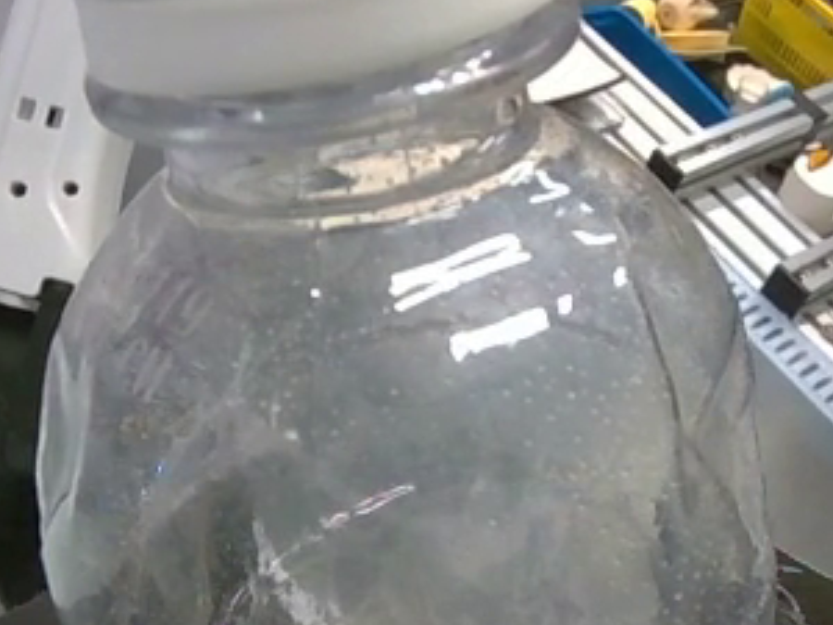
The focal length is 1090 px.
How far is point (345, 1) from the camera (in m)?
0.06
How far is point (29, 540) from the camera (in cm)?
49.5
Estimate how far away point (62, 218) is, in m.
0.40
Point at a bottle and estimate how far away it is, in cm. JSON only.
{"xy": [409, 545], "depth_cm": 7.4}
